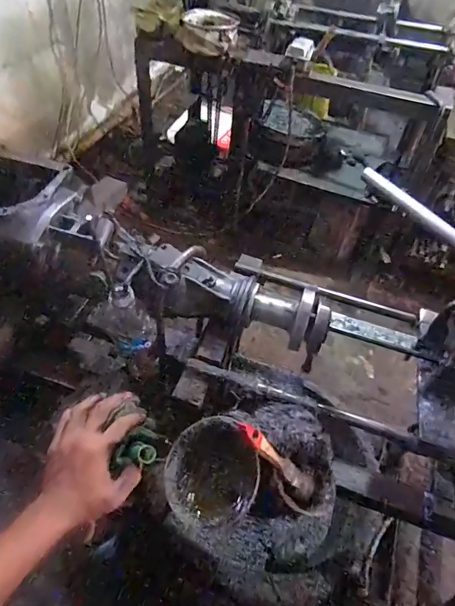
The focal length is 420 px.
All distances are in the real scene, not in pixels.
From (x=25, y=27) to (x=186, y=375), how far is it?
1.719 m

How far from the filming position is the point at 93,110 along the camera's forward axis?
209.4cm

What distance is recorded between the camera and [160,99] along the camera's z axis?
7.971ft

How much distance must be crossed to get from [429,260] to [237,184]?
0.745 metres

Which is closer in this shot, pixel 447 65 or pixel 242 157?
pixel 447 65

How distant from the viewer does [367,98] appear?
63.65 inches

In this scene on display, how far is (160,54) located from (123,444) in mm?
1326

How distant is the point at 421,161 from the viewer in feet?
4.631

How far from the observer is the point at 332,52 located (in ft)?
5.238

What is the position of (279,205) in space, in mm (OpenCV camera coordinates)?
(200, -380, 1628)

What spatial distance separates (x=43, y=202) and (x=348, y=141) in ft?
4.688

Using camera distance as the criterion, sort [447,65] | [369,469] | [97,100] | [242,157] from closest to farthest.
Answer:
[369,469] → [447,65] → [242,157] → [97,100]

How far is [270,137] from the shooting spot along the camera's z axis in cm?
151.3

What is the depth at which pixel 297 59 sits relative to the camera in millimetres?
1235

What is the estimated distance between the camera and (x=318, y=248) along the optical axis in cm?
168.7

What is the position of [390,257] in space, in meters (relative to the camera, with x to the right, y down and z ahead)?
(0.599, -0.169, 1.543)

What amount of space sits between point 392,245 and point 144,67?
1.063m

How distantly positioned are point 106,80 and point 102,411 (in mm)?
2021

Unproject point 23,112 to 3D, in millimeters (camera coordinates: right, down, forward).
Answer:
(-842, -786, 1732)

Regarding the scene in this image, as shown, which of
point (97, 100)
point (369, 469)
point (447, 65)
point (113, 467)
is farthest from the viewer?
point (97, 100)

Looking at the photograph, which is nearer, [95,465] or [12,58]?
[95,465]

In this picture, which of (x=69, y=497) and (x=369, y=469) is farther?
(x=369, y=469)

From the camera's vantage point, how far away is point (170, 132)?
192.0 cm
